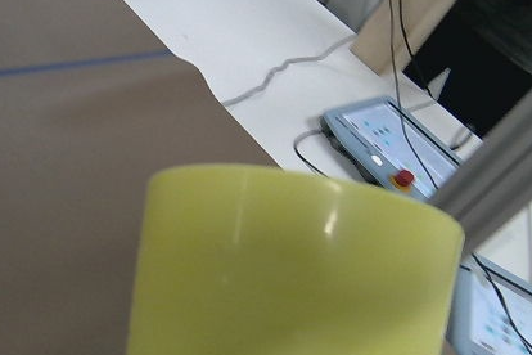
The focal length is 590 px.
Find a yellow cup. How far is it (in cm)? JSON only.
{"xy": [292, 291], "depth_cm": 11.3}
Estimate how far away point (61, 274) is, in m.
0.472
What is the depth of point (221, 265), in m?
0.117
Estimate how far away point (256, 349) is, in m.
0.113
